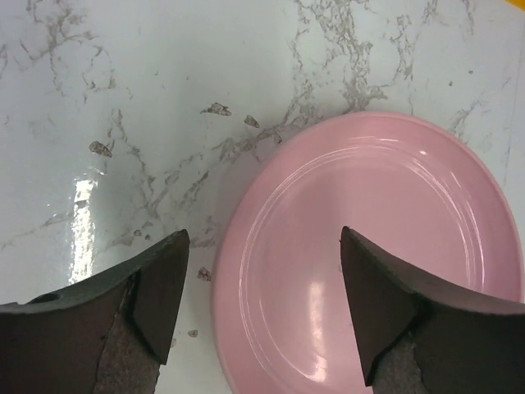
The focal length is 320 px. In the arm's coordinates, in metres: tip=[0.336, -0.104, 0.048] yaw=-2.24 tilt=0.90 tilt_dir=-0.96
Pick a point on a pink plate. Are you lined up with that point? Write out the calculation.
Pink plate: pixel (387, 176)
Spot straight below the gripper: (245, 230)
Gap right in the picture ≈ 0.093 m
Gap up in the picture ≈ 0.031 m
Picture right, in the arm's axes = (cos(yaw), sin(yaw)) = (cos(-2.24), sin(-2.24)) = (-0.620, -0.784)
Picture up, in the arm's axes = (-sin(yaw), cos(yaw)) = (0.784, -0.620)
Move = gap right · picture right + gap up · picture up = 0.093 · (-0.620, -0.784) + 0.031 · (0.784, -0.620) = (-0.033, -0.092) m
Target = tip + move = (0.336, -0.104) + (-0.033, -0.092) = (0.303, -0.196) m
Distance to move = √((-0.033)² + (-0.092)²) = 0.098 m
Lined up (within 0.02 m)? 0.098 ≥ 0.02, so no
